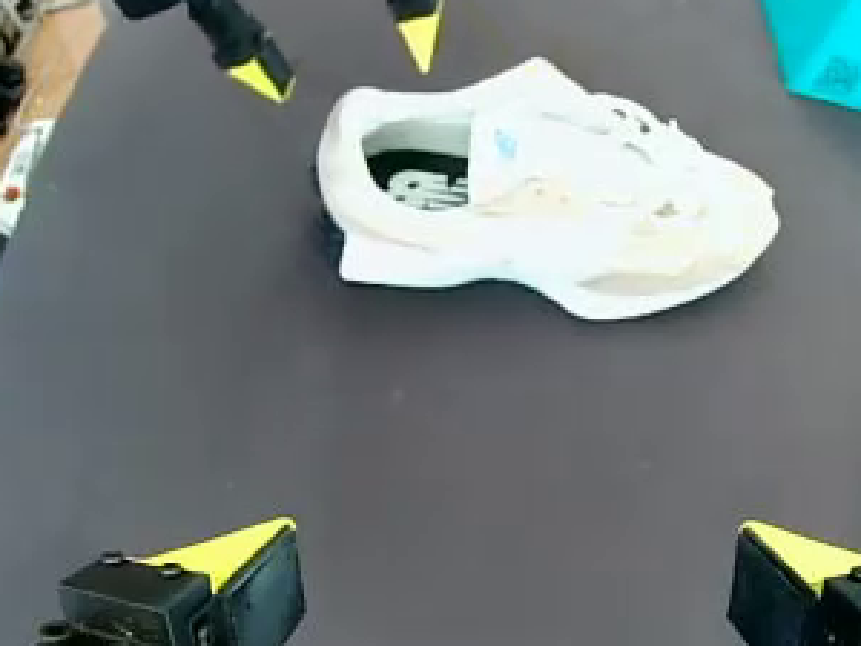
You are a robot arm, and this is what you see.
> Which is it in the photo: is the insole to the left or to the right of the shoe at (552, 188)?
left
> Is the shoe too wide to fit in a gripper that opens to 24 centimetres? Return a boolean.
false
